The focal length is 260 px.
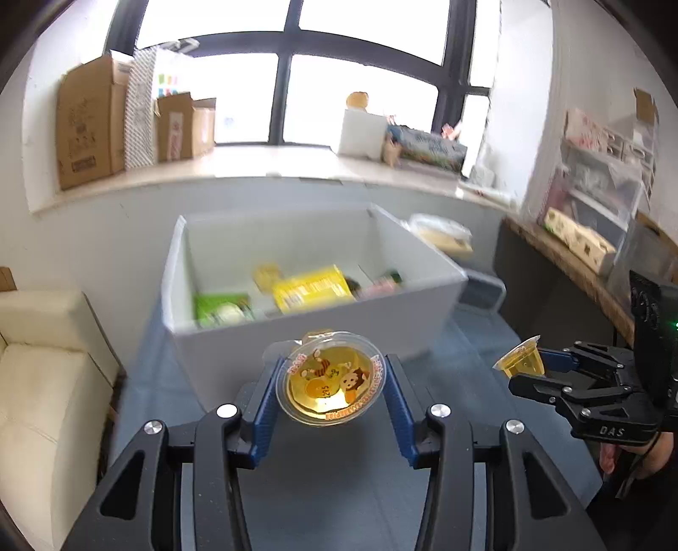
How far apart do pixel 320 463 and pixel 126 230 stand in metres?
0.59

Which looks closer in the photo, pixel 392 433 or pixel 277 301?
pixel 392 433

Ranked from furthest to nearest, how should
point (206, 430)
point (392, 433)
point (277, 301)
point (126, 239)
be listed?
point (126, 239) > point (277, 301) > point (392, 433) > point (206, 430)

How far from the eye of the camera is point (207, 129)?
0.65 m

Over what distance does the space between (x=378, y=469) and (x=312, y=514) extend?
74mm

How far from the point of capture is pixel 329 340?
0.323 ft

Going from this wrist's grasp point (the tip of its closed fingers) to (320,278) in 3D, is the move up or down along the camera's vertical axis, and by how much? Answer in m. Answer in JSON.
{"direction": "up", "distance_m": 0.053}

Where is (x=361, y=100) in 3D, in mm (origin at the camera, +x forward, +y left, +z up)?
(726, -95, 678)

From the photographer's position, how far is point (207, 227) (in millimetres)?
303

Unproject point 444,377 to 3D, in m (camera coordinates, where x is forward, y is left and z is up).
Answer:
(0.290, -0.136, -0.104)

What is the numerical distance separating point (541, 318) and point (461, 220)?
2.983ft

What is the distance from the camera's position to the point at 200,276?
337 millimetres

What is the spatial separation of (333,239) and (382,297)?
0.21 m

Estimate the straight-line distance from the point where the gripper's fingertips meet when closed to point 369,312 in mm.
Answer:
89

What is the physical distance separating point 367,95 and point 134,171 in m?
0.79

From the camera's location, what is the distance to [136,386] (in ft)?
0.70

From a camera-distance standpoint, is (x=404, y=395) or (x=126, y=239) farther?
(x=126, y=239)

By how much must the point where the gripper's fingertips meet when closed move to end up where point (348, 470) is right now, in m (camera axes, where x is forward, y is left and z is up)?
(0.063, -0.013, -0.123)

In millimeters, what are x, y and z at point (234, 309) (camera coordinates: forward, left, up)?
(308, 124, -20)

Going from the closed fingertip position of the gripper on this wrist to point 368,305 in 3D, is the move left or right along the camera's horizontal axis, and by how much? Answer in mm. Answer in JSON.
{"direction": "right", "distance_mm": 28}

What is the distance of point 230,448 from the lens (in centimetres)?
6.4

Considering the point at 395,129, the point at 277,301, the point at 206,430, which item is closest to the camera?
the point at 206,430

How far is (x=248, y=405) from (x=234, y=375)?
123 mm

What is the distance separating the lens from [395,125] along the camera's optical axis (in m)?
0.74

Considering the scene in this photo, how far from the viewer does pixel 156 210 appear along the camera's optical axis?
0.43m

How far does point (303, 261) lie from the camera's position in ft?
1.30
